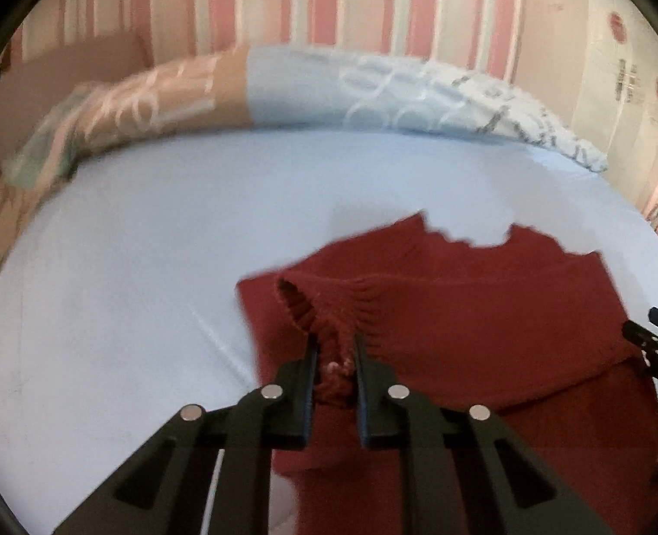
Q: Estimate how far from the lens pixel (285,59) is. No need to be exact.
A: 45 cm.
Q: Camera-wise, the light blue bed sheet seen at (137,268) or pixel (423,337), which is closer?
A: Pixel (423,337).
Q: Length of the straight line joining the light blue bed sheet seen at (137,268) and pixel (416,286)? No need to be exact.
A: 27 cm.
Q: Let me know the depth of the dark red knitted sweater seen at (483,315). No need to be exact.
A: 18 cm.
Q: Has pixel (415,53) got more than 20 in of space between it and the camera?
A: Yes.
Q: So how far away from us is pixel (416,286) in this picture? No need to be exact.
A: 20 cm.
